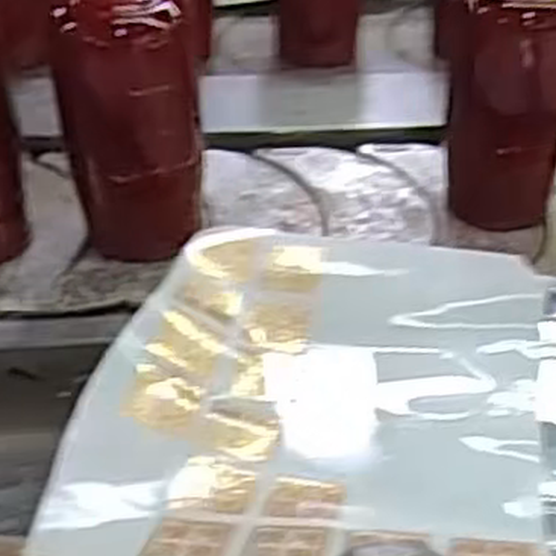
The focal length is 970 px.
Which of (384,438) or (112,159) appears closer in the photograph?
(384,438)

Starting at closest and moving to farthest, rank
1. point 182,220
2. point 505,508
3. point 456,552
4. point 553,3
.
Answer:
point 456,552 → point 505,508 → point 553,3 → point 182,220

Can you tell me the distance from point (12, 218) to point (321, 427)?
0.873ft

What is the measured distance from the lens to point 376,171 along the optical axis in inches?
27.81

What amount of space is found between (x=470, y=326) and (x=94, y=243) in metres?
0.252

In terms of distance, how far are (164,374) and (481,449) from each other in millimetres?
158

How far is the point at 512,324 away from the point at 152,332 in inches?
7.68

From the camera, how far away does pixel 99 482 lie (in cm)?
43.3

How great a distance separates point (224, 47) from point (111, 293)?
34.0 cm

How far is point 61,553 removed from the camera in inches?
15.61

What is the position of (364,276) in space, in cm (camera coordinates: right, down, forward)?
(5.0, -0.1, 55.6)

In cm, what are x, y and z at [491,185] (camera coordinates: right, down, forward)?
(14.3, -6.2, 64.1)

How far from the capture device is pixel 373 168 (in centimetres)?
70.9

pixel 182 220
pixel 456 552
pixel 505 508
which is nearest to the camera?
pixel 456 552

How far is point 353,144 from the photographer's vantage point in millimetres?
730

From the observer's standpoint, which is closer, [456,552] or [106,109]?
[456,552]

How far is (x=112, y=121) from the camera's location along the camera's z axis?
1.898 ft

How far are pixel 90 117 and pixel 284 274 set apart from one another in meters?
0.144

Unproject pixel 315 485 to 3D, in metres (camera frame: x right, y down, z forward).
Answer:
(0.018, 0.094, 0.446)

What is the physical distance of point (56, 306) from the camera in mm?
589

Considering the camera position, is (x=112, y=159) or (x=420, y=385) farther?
(x=112, y=159)

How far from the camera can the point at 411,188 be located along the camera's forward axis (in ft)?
2.277

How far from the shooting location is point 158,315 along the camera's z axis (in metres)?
0.510
